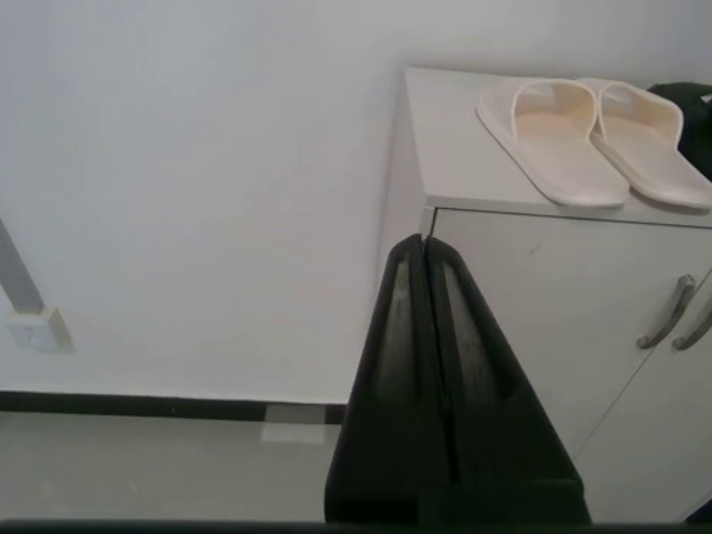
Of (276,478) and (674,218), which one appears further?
(276,478)

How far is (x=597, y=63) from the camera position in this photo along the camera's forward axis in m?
0.64

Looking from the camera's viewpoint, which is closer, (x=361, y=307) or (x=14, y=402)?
(x=361, y=307)

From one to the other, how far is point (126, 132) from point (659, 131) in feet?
2.18

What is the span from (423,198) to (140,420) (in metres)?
0.97

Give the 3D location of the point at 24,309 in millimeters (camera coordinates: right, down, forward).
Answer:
(-585, 75, 873)

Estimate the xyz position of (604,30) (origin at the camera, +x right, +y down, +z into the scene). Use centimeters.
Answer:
(32.3, -30.9, 61.1)

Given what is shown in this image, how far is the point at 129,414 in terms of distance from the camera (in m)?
1.09

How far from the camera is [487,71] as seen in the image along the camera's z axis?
639 millimetres

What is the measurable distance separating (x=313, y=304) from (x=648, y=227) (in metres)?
0.60

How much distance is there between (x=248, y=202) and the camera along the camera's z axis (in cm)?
75.5

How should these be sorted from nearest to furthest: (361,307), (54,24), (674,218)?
1. (674,218)
2. (54,24)
3. (361,307)

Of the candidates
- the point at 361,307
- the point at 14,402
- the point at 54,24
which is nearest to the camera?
the point at 54,24

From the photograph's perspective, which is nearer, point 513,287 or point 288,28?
point 513,287

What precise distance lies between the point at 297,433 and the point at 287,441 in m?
0.03

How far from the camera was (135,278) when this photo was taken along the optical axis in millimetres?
852

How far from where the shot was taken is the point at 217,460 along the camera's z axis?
1046mm

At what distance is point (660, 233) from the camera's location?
414 mm

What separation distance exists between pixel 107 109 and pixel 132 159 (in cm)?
7.5

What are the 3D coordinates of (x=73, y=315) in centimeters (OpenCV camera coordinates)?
(-51.8, 8.9, 90.5)

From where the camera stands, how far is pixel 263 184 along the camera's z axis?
29.00 inches

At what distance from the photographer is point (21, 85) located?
648 mm

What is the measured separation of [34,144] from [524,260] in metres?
0.68
